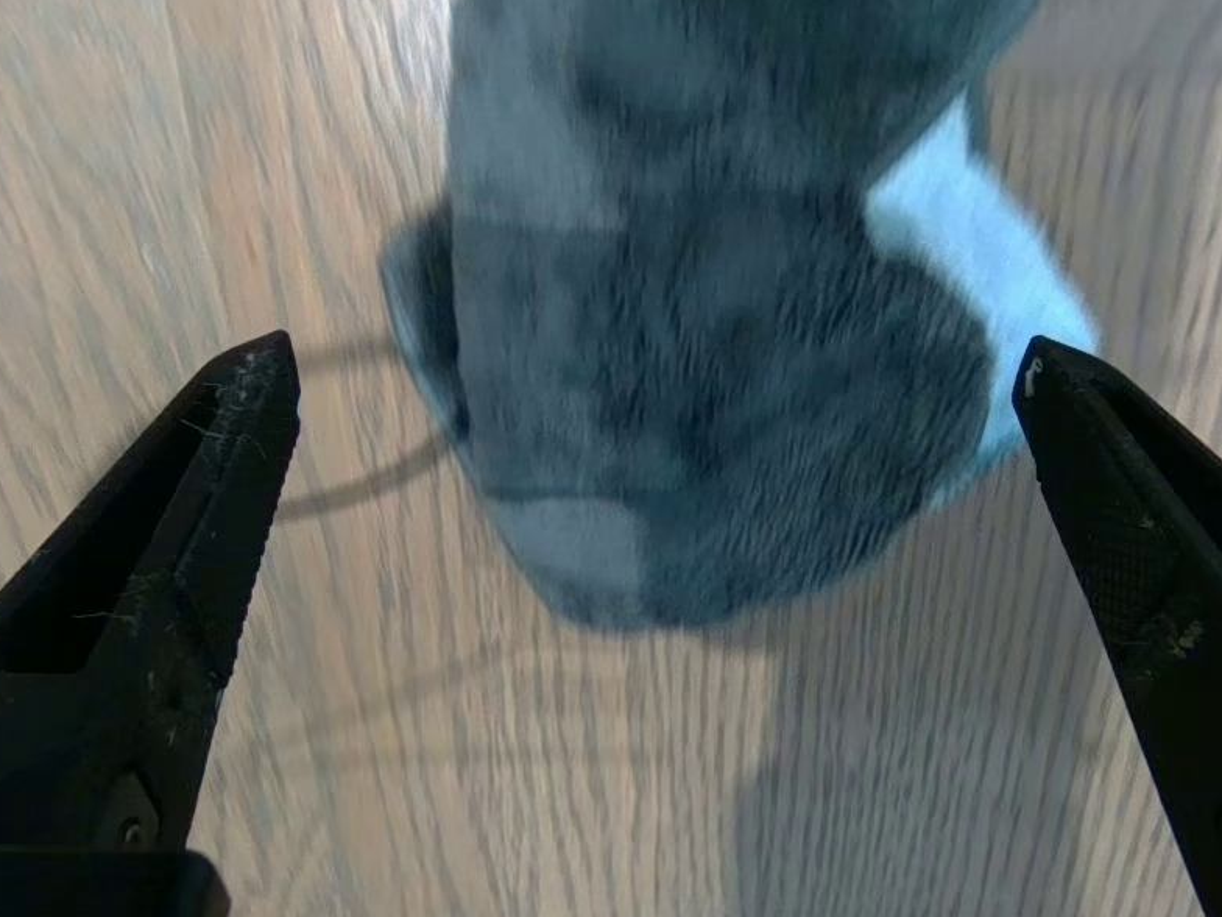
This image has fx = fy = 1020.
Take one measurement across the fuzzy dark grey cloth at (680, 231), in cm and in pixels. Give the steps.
True size ~ 12.2 cm
Endpoints: (384, 277), (995, 184)
Size in the image = sqrt((995 - 384)**2 + (277 - 184)**2) = 618 px
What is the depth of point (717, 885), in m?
0.299
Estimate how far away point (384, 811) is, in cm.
30.1
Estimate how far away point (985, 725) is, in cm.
26.3
